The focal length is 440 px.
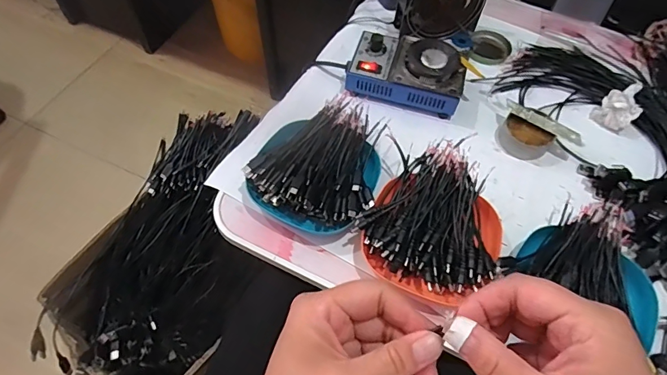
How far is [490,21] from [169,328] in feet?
2.282

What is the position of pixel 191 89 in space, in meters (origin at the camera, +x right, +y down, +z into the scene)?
(-0.440, -0.303, 1.348)

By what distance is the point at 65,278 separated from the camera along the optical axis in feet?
2.163

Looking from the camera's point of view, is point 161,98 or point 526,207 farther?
point 161,98

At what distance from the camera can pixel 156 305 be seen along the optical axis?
2.198 feet

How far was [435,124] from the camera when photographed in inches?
22.65

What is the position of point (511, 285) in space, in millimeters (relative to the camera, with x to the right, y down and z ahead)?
(95, 52, 232)

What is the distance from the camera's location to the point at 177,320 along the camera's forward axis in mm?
665

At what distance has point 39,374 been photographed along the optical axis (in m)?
0.838

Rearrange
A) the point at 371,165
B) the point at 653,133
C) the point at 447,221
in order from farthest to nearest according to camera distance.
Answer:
the point at 653,133 → the point at 371,165 → the point at 447,221

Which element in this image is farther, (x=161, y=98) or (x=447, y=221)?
(x=161, y=98)

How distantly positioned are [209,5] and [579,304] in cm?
137.4

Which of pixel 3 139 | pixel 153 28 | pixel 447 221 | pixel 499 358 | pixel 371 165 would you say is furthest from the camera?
pixel 153 28

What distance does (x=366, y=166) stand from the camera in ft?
1.648

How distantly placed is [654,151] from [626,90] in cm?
9.0

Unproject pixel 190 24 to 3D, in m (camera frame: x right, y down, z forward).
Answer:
(-0.447, -0.510, 1.358)

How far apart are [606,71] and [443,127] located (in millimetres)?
272

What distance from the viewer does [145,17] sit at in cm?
128.5

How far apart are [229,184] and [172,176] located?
0.203m

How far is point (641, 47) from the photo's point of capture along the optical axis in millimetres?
656

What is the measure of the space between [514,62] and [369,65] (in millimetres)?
228

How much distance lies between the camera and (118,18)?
54.19 inches

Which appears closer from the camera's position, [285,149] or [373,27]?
[285,149]
